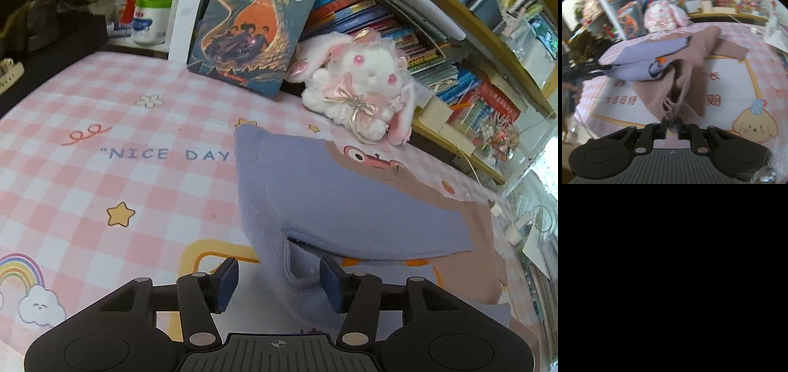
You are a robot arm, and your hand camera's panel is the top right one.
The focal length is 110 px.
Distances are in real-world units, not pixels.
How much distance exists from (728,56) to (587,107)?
53.5 cm

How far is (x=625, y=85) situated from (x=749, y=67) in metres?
0.358

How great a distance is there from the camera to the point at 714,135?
0.235 ft

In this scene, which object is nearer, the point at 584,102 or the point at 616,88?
the point at 616,88

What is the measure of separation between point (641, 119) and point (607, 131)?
0.374ft

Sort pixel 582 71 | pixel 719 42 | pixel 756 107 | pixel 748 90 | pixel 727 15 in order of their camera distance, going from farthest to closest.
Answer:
pixel 727 15, pixel 719 42, pixel 582 71, pixel 748 90, pixel 756 107

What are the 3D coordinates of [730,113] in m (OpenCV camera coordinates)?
(0.109, 0.034, 0.170)

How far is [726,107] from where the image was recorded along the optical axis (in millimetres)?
178

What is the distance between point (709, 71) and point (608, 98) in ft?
1.040

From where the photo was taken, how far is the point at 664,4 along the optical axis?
35.5 cm

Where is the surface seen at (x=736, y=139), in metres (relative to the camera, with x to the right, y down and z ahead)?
(0.047, 0.032, 0.061)

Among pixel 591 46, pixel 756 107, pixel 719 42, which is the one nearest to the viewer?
pixel 756 107

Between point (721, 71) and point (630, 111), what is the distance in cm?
24.1

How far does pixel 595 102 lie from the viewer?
322mm

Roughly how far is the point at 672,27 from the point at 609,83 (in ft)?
1.235

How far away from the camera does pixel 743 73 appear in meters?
0.205

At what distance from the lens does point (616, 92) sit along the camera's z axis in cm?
30.4

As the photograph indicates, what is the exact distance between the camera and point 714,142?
0.217 feet

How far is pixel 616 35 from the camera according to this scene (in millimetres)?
656

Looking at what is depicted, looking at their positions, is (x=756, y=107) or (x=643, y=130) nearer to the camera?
(x=643, y=130)

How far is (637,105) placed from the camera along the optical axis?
248 mm

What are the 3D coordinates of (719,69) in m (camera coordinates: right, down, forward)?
(0.116, -0.060, 0.232)

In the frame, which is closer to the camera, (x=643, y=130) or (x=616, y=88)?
(x=643, y=130)
